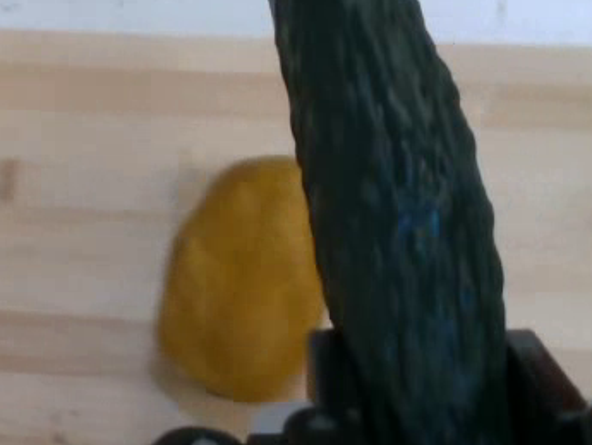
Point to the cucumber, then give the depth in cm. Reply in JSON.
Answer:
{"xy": [380, 177], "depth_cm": 16.3}

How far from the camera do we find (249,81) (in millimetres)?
449

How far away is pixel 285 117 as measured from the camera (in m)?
0.440

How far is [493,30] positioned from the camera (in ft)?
1.558

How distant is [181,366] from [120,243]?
78 mm

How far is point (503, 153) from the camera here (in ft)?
1.409

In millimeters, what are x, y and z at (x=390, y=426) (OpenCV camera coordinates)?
(14, 31, 158)

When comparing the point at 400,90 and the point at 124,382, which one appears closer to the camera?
the point at 400,90

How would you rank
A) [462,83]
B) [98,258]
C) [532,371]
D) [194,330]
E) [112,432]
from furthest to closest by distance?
[462,83], [98,258], [112,432], [194,330], [532,371]

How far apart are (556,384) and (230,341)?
0.643ft

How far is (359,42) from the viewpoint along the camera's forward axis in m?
0.166

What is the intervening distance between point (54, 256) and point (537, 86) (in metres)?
0.213

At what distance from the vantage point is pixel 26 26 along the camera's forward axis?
1.581ft

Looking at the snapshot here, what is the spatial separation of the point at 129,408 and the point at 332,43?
24.5cm

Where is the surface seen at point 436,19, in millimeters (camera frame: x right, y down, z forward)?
(64, -93, 478)

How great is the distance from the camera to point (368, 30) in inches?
6.57

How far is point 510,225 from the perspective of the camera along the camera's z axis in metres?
0.414

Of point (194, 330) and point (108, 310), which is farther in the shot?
point (108, 310)
